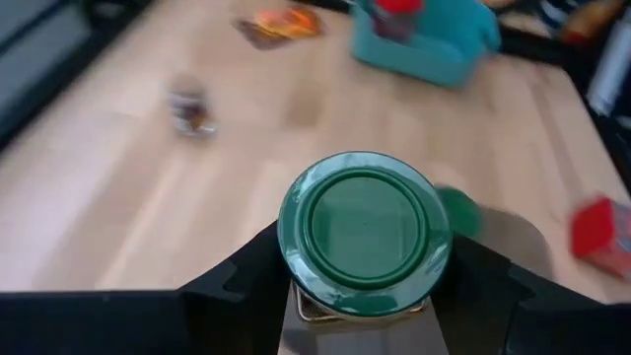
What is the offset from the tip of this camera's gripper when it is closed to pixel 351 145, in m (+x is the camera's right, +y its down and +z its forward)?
(0.031, -0.063, 0.283)

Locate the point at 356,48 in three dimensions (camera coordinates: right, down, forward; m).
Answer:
(0.058, -0.200, 0.481)

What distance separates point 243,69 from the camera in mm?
441

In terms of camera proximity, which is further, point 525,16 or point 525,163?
point 525,16

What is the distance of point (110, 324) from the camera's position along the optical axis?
0.035 meters

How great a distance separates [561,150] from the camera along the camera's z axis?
0.457 m

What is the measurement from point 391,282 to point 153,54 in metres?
0.471

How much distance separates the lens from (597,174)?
0.442 m

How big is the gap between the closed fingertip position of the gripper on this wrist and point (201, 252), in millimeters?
216

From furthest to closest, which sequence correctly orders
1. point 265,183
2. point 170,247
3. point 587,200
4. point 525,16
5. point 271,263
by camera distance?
point 525,16
point 587,200
point 265,183
point 170,247
point 271,263

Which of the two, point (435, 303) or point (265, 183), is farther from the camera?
point (265, 183)

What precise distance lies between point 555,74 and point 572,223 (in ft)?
1.164

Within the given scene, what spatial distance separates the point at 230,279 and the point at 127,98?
1.294 ft

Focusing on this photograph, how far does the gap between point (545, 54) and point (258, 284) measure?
733mm

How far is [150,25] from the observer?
464mm

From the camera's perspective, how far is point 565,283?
0.329m

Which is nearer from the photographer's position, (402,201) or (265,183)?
(402,201)

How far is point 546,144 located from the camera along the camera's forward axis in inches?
18.13

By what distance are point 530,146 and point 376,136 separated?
0.766 feet

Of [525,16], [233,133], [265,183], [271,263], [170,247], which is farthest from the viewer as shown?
[525,16]

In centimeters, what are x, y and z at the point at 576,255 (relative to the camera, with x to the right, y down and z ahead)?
(28.3, 8.2, 34.7)

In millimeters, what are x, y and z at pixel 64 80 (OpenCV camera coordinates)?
(-294, -117, 366)

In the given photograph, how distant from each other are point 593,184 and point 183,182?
0.518 meters

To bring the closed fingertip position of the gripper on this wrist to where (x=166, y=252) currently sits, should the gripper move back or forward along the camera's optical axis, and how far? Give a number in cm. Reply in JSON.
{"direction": "forward", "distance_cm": 17.2}

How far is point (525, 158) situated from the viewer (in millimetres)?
433

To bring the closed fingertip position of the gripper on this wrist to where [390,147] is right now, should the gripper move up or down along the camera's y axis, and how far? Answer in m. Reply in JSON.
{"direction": "up", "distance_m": 0.061}

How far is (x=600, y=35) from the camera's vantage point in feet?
1.789
